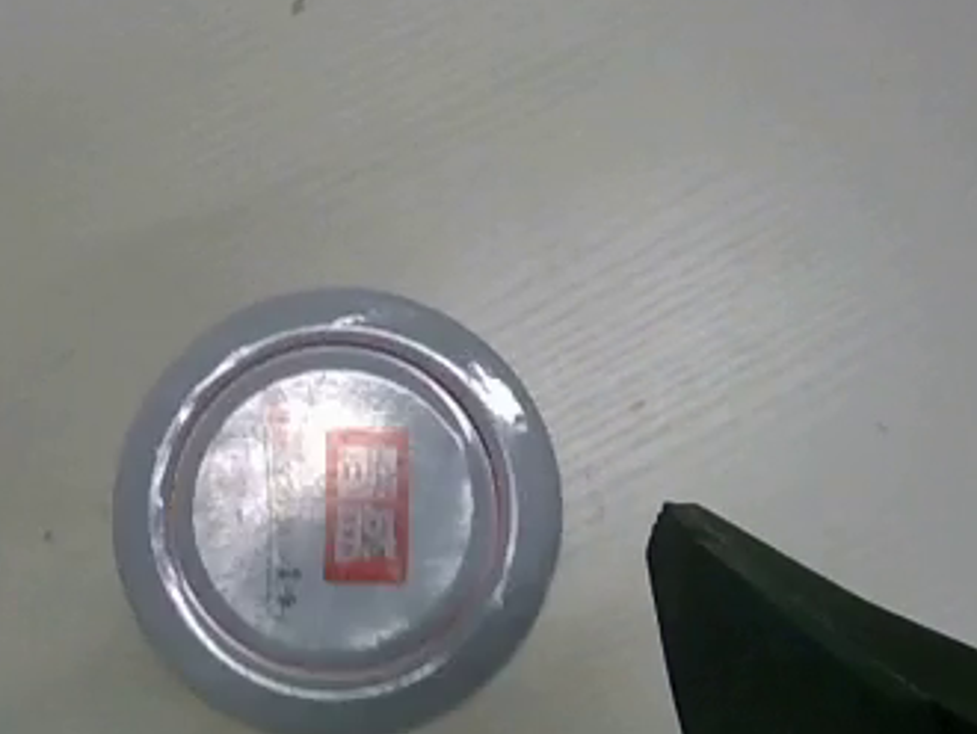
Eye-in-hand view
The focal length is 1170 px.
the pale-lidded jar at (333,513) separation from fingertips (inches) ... 0.3
